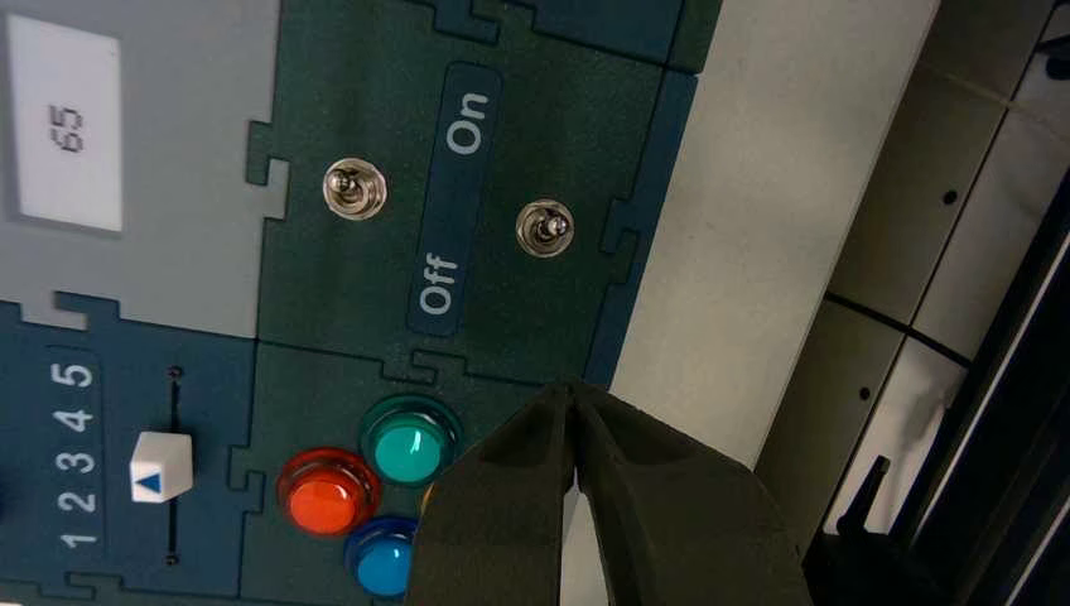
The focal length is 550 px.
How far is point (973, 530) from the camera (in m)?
0.28
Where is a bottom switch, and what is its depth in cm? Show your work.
Location: (162, 461)
Edges: (161, 433), (161, 501)
Size in pixels = 501 - 433 = 68 px
Actual size: about 2.0 cm
Distance from the camera = focal length * actual size / size in pixels = 550 * 2.0 / 68 = 16.2 cm
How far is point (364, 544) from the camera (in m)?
0.19
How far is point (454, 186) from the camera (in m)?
0.15
